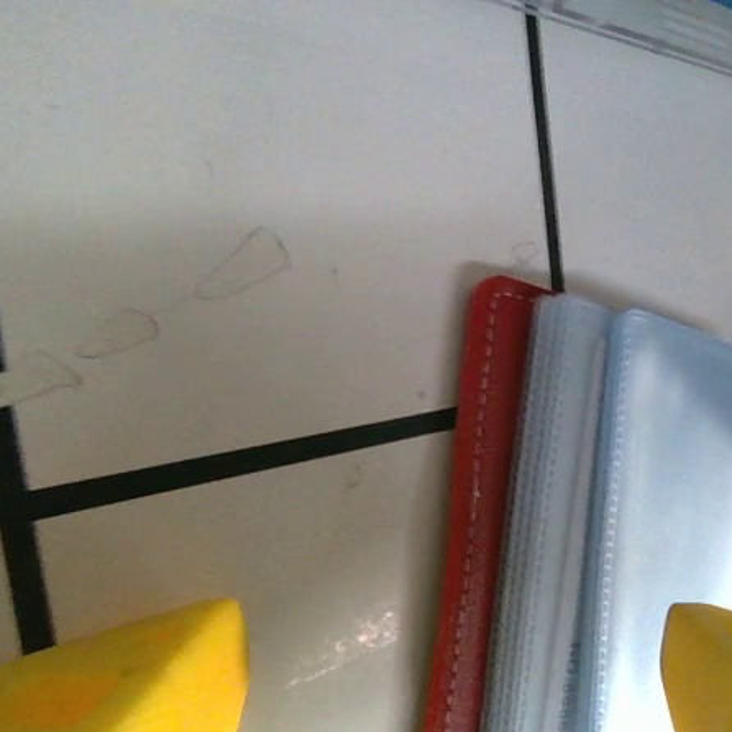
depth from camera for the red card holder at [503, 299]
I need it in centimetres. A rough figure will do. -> About 12 centimeters
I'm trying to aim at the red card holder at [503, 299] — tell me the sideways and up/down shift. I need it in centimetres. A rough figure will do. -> 1 centimeter right; 4 centimeters up
